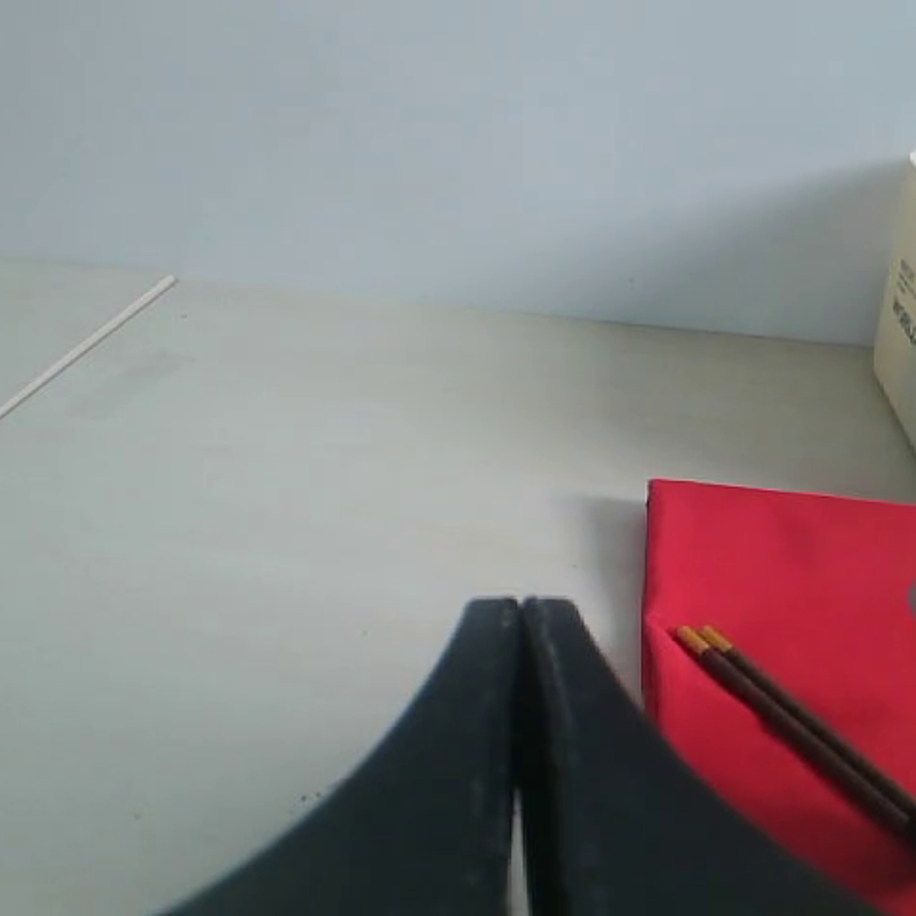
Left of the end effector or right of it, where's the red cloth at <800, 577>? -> right
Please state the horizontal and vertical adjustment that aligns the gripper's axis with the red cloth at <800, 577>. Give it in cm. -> right 12, then down 14
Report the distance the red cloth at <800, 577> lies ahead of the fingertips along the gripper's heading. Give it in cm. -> 26
